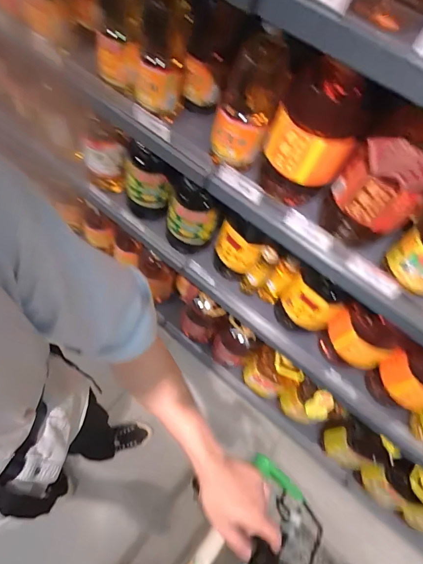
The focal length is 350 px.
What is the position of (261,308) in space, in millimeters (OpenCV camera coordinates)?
(145, 84, 1119)

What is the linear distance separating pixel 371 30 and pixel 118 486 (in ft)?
4.56

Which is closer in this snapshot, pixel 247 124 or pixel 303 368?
pixel 247 124

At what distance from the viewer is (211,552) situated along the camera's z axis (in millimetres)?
467

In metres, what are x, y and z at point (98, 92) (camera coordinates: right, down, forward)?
(-0.282, -0.461, 0.857)

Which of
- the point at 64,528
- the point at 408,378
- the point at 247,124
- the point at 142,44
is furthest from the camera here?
the point at 64,528

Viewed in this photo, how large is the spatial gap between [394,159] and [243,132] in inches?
10.59

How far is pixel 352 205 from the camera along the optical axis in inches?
26.98

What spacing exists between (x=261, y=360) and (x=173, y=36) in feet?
3.06

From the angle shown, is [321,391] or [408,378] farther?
[321,391]

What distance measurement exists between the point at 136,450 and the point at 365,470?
793 millimetres

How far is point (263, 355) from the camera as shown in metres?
1.20

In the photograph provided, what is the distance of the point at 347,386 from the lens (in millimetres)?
1058

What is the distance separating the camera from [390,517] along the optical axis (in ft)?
4.16

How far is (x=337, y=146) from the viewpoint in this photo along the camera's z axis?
0.64 metres

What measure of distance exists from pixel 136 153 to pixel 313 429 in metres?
1.12

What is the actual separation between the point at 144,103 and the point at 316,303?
63.2 cm

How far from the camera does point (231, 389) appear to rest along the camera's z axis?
1.43 m

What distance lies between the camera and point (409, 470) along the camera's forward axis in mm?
1121

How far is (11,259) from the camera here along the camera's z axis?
0.24 m

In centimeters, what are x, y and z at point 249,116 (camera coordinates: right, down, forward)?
(6.4, -30.6, 69.1)

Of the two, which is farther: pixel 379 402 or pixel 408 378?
pixel 379 402

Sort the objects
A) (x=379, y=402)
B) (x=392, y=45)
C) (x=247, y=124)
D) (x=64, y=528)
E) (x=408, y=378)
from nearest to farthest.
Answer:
(x=392, y=45)
(x=247, y=124)
(x=408, y=378)
(x=379, y=402)
(x=64, y=528)
